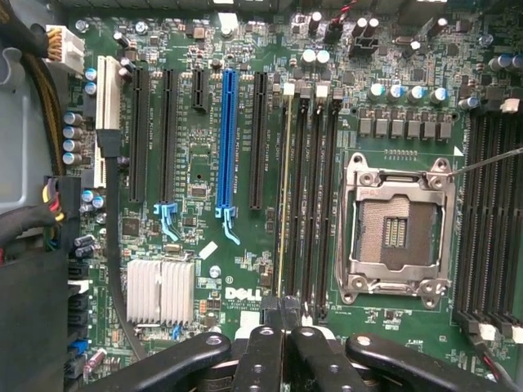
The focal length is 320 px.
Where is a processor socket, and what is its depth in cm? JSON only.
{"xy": [396, 233], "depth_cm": 21.7}
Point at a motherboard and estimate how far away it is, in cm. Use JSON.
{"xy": [295, 143], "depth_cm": 21.6}
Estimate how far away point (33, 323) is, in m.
0.177
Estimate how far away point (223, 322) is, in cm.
22.7
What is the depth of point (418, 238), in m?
0.215
